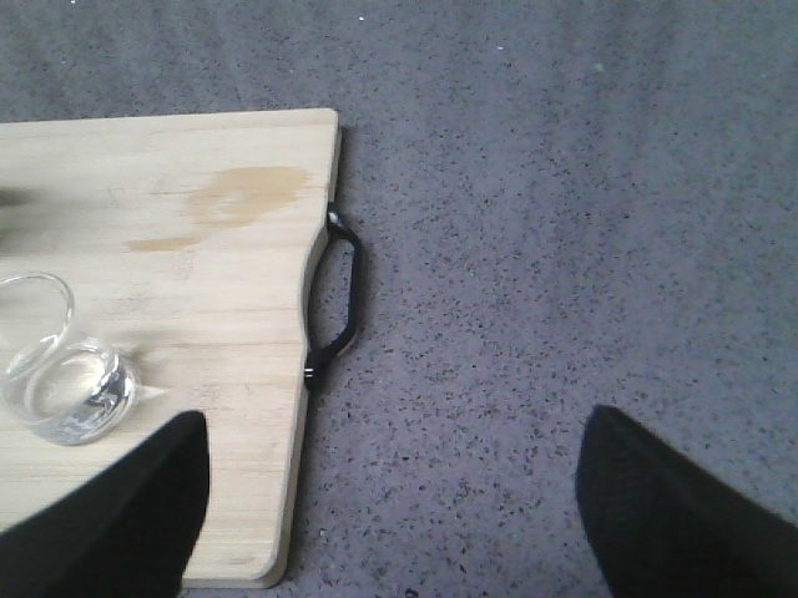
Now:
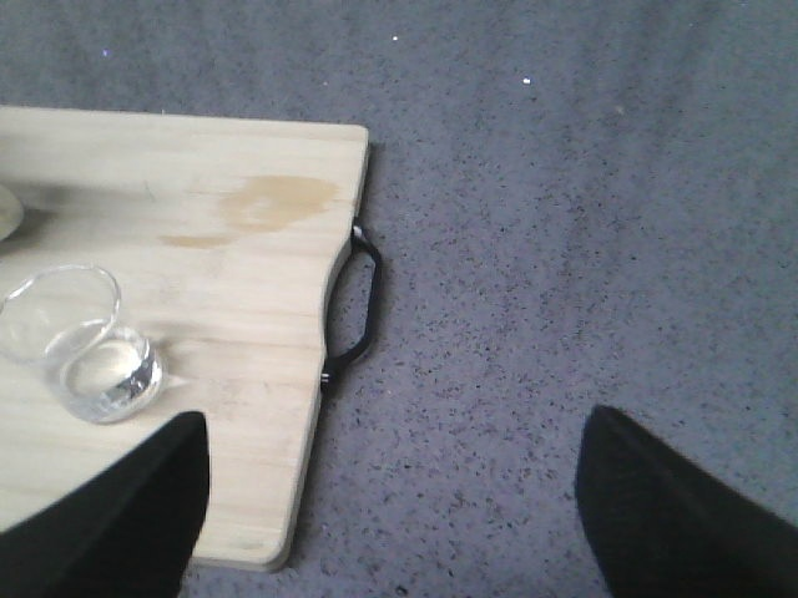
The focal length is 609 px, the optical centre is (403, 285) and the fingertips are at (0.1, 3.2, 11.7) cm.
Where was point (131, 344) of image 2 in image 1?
[97, 357]
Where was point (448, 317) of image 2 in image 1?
[436, 297]
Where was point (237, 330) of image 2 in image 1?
[213, 332]
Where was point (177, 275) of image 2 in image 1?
[146, 281]
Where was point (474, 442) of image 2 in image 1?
[475, 425]
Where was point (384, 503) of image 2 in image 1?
[384, 501]
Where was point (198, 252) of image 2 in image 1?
[167, 254]
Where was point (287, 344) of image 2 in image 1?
[266, 341]
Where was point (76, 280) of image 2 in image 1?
[29, 293]
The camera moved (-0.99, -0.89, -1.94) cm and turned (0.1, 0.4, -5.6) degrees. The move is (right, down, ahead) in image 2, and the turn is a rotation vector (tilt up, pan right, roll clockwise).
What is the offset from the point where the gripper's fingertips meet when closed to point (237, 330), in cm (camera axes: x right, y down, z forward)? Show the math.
Match in image 1: (213, 332)
Lens distortion: small
With the camera's turn undone = (213, 332) rotated by (-0.1, -0.4, 5.6) degrees = (205, 314)
Parallax in x = 205 − 237 = -32 px
Pixels from centre = 205 − 403 = -198 px
Depth = (focal length × move right − pixels from centre × move ahead) / parallax = (609 × (-0.99) − (-198) × (-1.94)) / (-32) = (-602.91 − 384.12) / (-32) = -987.03 / (-32) = 30.8 cm
Right of the camera = (x − centre x) × depth / focal length = (237 − 403) × 30.8 / 609 = -8.4 cm
Down from the camera = (y − centre y) × depth / focal length = (330 − 285) × 30.8 / 609 = 2.3 cm
Offset = (right, down, depth) − fingertips = (-8.4, 2.3, 30.8) − (0.1, 3.2, 11.7) = (-8.5, -0.9, 19.1) cm
Would closing now pinch that exact spot? no
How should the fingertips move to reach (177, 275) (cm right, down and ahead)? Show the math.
Match in image 1: (146, 281)
Lens distortion: small
With the camera's turn undone = (146, 281) rotated by (-0.1, -0.4, 5.6) degrees = (143, 257)
Parallax in x = 143 − 177 = -34 px
Pixels from centre = 143 − 403 = -260 px
Depth = (focal length × move right − pixels from centre × move ahead) / parallax = (609 × (-0.99) − (-260) × (-1.94)) / (-34) = (-602.91 − 504.4) / (-34) = -1107.31 / (-34) = 32.6 cm
Right of the camera = (x − centre x) × depth / focal length = (177 − 403) × 32.6 / 609 = -12.1 cm
Down from the camera = (y − centre y) × depth / focal length = (275 − 285) × 32.6 / 609 = -0.5 cm
Offset = (right, down, depth) − fingertips = (-12.1, -0.5, 32.6) − (0.1, 3.2, 11.7) = (-12.2, -3.7, 20.9) cm
Would closing now pinch that exact spot? no
